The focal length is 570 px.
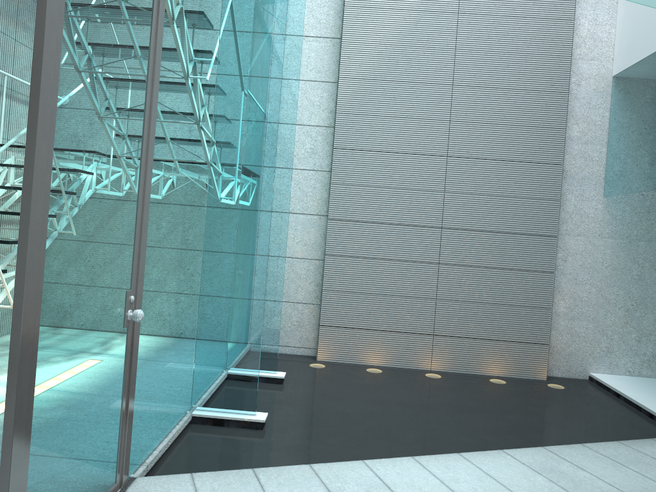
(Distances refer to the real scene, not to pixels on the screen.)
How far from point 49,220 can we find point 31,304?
9.4 inches

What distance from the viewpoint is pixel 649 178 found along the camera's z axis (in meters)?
4.30

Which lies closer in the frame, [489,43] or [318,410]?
[318,410]

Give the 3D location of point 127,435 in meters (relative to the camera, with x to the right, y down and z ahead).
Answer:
(-0.81, 0.84, 2.29)

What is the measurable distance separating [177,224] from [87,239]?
94 cm

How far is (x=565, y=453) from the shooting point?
9.95 feet

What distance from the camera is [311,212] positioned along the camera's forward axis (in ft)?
16.9

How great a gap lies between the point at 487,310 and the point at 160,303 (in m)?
3.17

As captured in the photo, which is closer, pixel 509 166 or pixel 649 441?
pixel 649 441

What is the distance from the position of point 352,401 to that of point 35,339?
8.72ft

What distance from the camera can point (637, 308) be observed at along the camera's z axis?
504cm

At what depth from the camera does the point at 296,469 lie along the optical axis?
2.58m

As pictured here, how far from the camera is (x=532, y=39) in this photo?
4.91 metres

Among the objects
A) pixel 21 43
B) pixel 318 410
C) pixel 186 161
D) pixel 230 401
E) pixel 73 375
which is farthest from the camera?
pixel 21 43

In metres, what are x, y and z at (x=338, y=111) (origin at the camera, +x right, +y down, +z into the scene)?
(0.09, -1.01, 4.97)

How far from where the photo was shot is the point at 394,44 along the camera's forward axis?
4.94 m

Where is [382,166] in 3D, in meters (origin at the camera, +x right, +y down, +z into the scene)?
(0.48, -0.52, 4.94)

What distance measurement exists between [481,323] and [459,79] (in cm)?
212

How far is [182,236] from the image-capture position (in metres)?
2.86

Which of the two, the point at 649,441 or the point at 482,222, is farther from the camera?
the point at 482,222

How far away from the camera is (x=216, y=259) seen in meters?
3.27

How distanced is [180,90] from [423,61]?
286 centimetres

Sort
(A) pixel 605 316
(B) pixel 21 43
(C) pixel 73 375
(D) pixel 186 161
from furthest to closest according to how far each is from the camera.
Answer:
(A) pixel 605 316, (B) pixel 21 43, (D) pixel 186 161, (C) pixel 73 375
